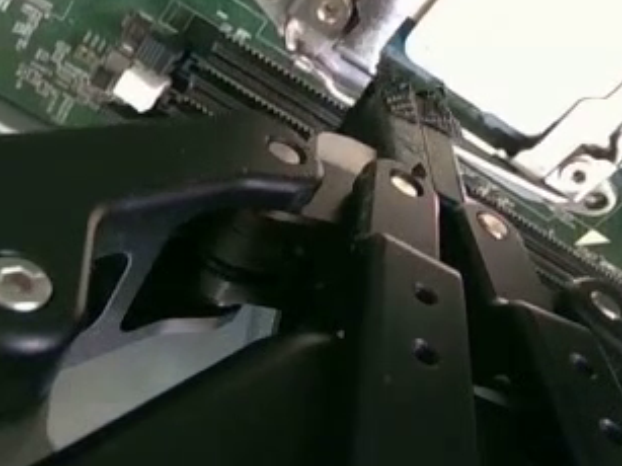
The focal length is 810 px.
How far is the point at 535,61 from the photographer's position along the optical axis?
0.538ft

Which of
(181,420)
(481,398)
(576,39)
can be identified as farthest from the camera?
(576,39)

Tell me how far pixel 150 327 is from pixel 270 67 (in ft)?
0.30

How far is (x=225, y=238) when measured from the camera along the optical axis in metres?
0.11

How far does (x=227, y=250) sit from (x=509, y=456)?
0.04 metres

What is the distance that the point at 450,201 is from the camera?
12.8 cm

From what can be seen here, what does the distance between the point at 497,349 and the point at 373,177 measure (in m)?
0.03

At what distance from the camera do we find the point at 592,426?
0.273 feet

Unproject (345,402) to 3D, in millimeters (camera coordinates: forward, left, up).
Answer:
(76, -3, -16)

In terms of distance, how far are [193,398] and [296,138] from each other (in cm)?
5.1

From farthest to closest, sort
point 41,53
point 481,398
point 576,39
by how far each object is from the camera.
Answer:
point 41,53 → point 576,39 → point 481,398

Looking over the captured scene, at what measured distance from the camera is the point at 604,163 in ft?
0.59

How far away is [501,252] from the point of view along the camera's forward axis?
0.12 meters

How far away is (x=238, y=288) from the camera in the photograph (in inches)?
4.30

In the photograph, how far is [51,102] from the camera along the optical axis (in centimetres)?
19.2

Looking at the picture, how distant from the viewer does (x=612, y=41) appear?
16.0 cm

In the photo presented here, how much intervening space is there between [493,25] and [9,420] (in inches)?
4.82

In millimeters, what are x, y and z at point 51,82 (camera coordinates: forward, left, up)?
(189, 61, 36)

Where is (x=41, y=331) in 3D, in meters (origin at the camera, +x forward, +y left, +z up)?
(0.069, 0.023, -0.008)

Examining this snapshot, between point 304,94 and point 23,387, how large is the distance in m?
0.12

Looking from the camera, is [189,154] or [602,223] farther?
[602,223]

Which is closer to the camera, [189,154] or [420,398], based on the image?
[420,398]

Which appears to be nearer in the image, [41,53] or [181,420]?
[181,420]
